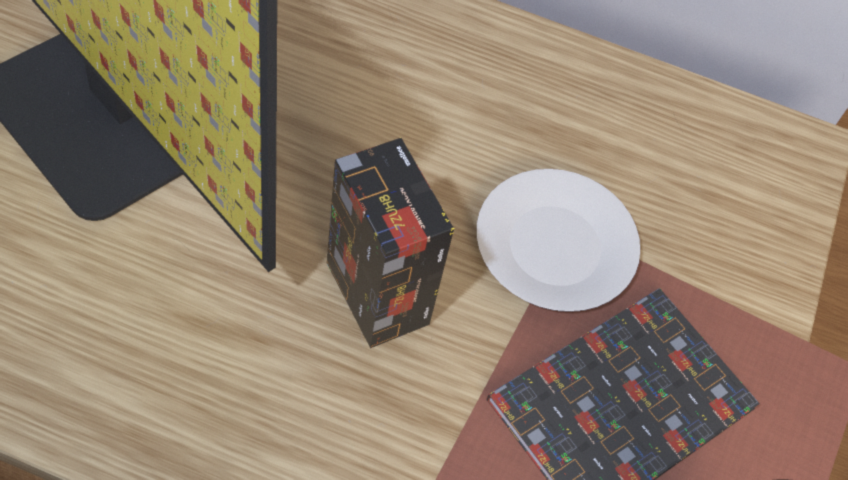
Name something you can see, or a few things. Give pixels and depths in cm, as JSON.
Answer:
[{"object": "box", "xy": [386, 241], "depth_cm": 92.0}]

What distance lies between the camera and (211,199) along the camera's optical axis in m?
1.011

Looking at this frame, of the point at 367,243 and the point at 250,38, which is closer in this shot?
the point at 250,38

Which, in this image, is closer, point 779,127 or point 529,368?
point 529,368

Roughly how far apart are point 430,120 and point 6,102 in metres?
0.432

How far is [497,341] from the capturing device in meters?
1.082

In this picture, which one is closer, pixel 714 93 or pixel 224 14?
pixel 224 14

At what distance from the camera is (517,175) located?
3.806 ft

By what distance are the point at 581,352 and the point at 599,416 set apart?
0.213 ft

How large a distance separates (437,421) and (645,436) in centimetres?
18.9

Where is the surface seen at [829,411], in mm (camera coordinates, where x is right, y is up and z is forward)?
(385, -163, 1082)

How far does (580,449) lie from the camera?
3.344 feet

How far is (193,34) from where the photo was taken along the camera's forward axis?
0.832m

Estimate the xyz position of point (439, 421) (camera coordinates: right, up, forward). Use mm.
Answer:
(14, -164, 1033)

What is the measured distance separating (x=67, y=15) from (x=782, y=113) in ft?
2.503

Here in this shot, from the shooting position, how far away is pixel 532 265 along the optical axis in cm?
112.4

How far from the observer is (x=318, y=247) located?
1.113 metres

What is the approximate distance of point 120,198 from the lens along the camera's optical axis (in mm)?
1105
